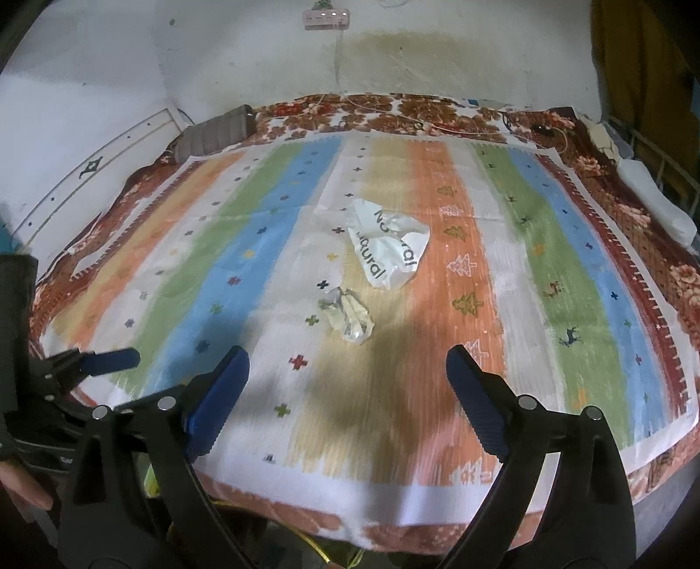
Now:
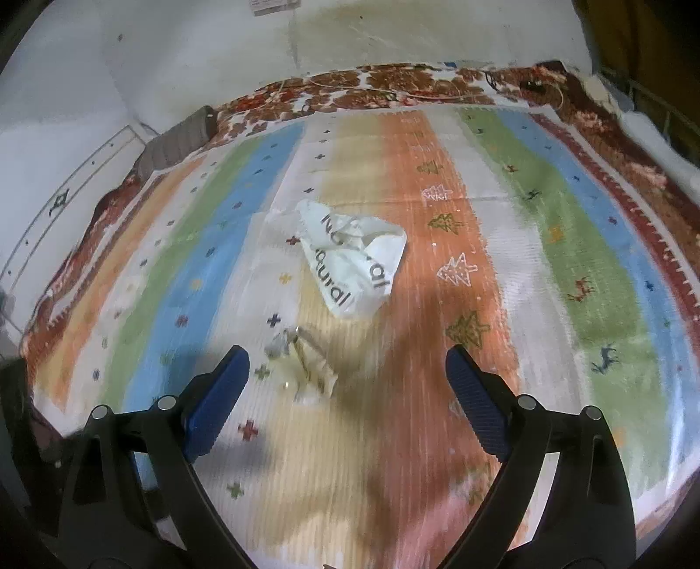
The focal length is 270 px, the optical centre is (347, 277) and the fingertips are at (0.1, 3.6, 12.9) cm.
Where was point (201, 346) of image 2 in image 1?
[254, 300]
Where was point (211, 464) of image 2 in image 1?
[261, 391]
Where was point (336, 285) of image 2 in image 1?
[376, 263]
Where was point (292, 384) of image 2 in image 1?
[339, 326]
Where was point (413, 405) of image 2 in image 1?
[429, 348]
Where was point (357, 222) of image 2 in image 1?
[396, 220]
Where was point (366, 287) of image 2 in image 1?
[399, 265]
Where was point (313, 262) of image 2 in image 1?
[357, 245]
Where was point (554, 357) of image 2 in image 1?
[529, 329]
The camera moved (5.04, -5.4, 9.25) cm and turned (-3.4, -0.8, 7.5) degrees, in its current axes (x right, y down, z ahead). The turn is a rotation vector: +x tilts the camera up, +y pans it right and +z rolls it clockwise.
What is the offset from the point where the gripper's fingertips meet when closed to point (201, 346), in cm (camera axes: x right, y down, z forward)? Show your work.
Same point in image 1: (254, 300)
Lens distortion: too large to triangulate
Estimated depth: about 27.2 cm
Right of the camera: about -16.9 cm
Down from the camera: about 8.0 cm
Offset = (right, down, depth) - fingertips = (-16.9, 8.0, 27.2) - (0.1, 3.6, 12.9) = (-17.0, 4.4, 14.3) cm
Would closing now pinch that exact spot? no
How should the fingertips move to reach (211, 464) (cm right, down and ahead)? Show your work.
Same point in image 1: (261, 391)
Lens distortion: too large to triangulate
Estimated depth: about 17.8 cm
Right of the camera: about -12.4 cm
Down from the camera: about 17.1 cm
Offset = (right, down, depth) - fingertips = (-12.4, 17.1, 17.8) - (0.1, 3.6, 12.9) = (-12.5, 13.5, 4.9) cm
Would closing now pinch that exact spot? no
